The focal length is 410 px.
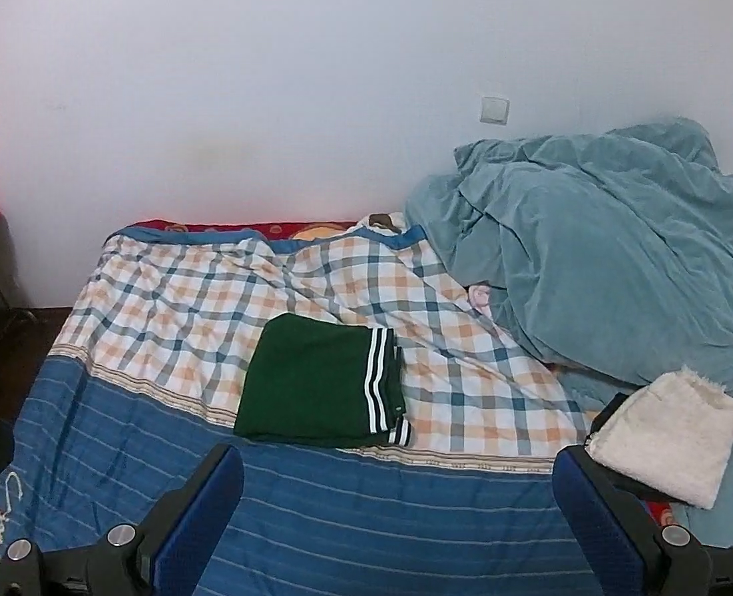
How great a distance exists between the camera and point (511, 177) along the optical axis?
3.344ft

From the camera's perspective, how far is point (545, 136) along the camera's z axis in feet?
3.871

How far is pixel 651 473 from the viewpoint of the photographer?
616 millimetres

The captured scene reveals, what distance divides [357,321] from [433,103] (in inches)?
27.78

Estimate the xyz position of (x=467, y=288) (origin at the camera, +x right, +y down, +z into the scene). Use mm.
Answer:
(269, -27, 1084)

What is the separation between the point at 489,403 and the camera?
0.869 m

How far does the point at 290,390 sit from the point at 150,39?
1178 millimetres

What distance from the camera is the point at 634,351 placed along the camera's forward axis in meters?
0.751

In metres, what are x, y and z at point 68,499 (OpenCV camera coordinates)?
(-0.699, 0.435, 0.674)

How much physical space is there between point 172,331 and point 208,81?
78.6cm

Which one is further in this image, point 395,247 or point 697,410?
point 395,247

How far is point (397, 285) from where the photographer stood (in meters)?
1.093

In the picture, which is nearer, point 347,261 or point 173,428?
point 173,428

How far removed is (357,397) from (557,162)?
2.752 ft

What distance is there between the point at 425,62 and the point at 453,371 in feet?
2.912

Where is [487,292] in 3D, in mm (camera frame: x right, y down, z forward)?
(313, -18, 1042)

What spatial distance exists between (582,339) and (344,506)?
61.4 centimetres

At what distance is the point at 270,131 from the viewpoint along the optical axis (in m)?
1.237

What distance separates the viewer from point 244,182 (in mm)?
1360

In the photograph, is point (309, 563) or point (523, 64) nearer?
point (309, 563)

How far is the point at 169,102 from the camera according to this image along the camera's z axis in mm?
1153
